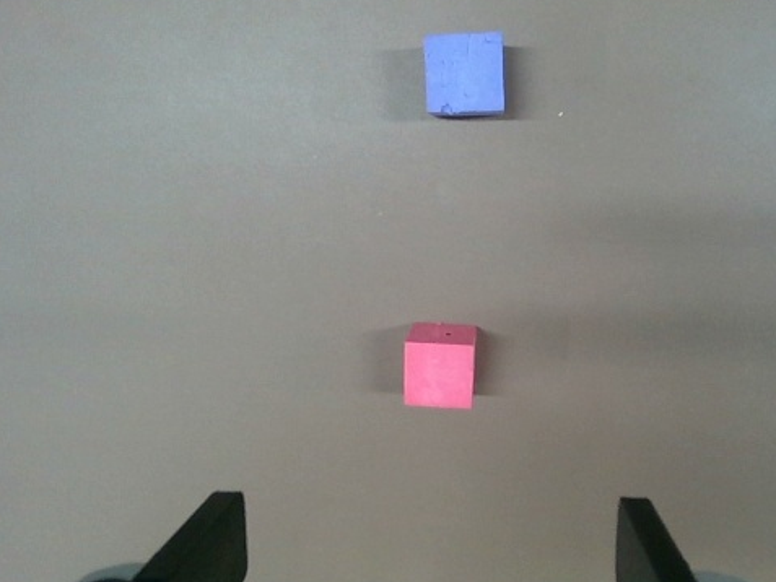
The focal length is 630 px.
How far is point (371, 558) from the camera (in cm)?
66.3
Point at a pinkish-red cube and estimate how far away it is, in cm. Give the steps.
Pixel: (440, 348)
Edge pixels: (436, 407), (442, 324)
Size in the image = sqrt((442 - 436)^2 + (407 - 324)^2) = 83 px
Real size: about 7.5 cm
Depth = focal length * real size / size in the image = 630 * 7.5 / 83 = 56.9 cm
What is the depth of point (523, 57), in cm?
54.4
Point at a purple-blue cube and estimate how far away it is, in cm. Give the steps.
Pixel: (461, 60)
Edge pixels: (463, 34), (466, 115)
Size in the image = sqrt((466 - 463)^2 + (115 - 34)^2) = 81 px
Real size: about 6.1 cm
Depth = focal length * real size / size in the image = 630 * 6.1 / 81 = 47.4 cm
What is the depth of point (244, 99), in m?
0.56
